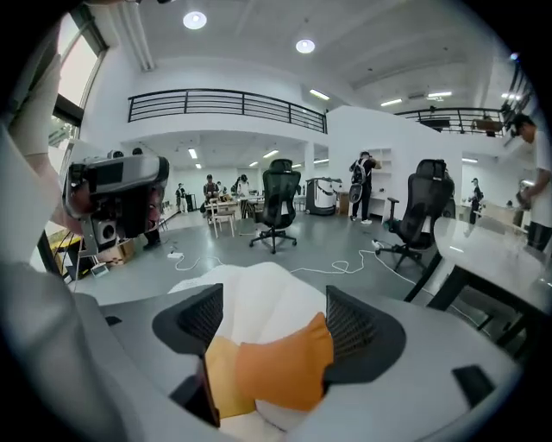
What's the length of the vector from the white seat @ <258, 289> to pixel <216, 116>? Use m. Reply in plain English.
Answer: A string stretched from the white seat @ <258, 289> to pixel <216, 116> would measure 3.946 meters.
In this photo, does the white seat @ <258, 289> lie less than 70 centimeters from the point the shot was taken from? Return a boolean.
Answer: True
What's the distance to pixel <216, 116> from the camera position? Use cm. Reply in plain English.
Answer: The range from the camera to pixel <216, 116> is 264.0 centimeters.
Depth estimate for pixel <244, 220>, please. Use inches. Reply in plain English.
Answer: From where the picture was taken, pixel <244, 220> is about 135.2 inches away.
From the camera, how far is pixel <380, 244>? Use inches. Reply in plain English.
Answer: Measured from the camera, pixel <380, 244> is 63.7 inches away.
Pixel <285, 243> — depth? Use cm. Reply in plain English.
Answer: The camera is separated from pixel <285, 243> by 193.0 centimeters.
